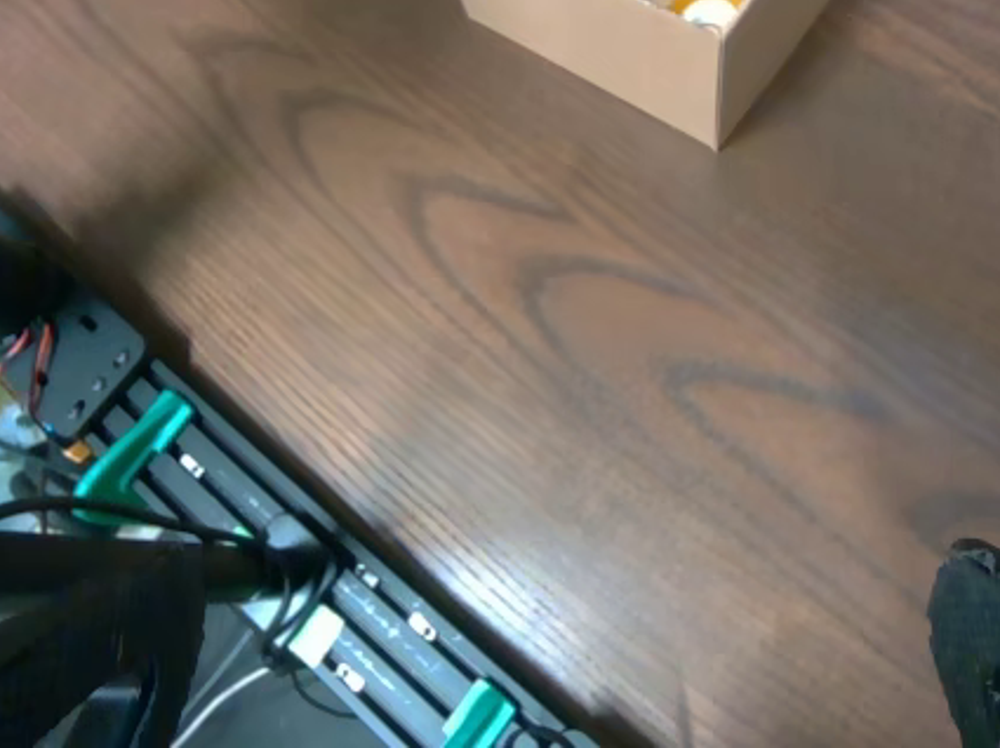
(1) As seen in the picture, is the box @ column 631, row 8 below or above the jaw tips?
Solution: above
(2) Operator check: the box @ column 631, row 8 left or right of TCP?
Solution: right
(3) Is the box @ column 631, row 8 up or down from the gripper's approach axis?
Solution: up
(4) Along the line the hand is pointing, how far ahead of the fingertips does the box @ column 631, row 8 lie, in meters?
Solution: ~0.34 m
